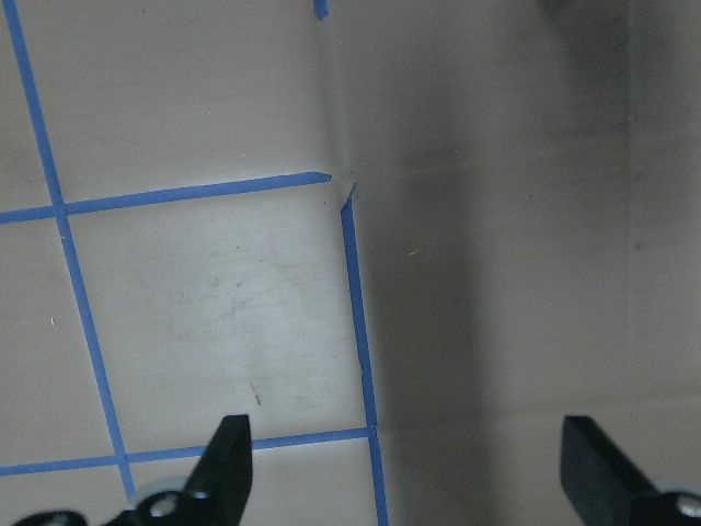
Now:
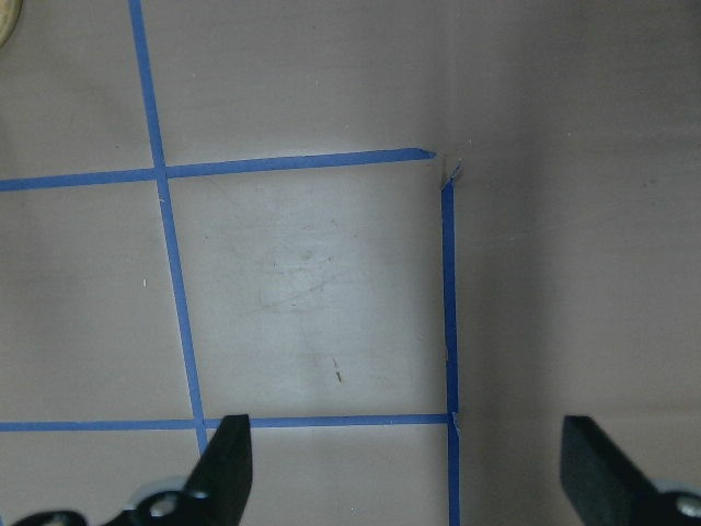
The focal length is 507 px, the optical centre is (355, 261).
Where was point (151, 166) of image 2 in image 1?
[49, 203]
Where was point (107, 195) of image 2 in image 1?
[6, 236]
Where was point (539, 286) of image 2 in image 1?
[442, 297]
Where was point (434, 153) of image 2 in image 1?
[330, 176]
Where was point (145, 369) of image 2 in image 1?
[60, 409]
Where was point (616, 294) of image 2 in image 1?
[514, 299]
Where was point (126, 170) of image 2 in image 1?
[24, 210]
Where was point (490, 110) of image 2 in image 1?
[379, 132]
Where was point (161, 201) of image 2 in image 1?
[62, 238]
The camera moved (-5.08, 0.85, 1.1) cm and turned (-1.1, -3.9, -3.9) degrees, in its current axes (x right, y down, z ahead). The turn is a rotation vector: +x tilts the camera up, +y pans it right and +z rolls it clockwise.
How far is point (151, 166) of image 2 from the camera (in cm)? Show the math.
Match in image 1: (49, 203)
Lens distortion: small
Corrected for the turn = (49, 203) rotated by (1.1, 3.9, 3.9) degrees = (98, 177)
Disparity in x = 98 - 151 = -53 px
Pixels from centre = 98 - 355 = -257 px
Depth = (focal length · move right - pixels from centre · move ahead) / disparity = (507 · (-5.08) - (-257) · 1.1) / (-53) = (-2575.56 - (-282.7)) / (-53) = -2292.86 / (-53) = 43.3 cm
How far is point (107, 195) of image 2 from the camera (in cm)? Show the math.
Match in image 1: (6, 236)
Lens distortion: small
Corrected for the turn = (6, 236) rotated by (1.1, 3.9, 3.9) degrees = (57, 206)
Disparity in x = 57 - 107 = -50 px
Pixels from centre = 57 - 355 = -298 px
Depth = (focal length · move right - pixels from centre · move ahead) / disparity = (507 · (-5.08) - (-298) · 1.1) / (-50) = (-2575.56 - (-327.8)) / (-50) = -2247.76 / (-50) = 45.0 cm
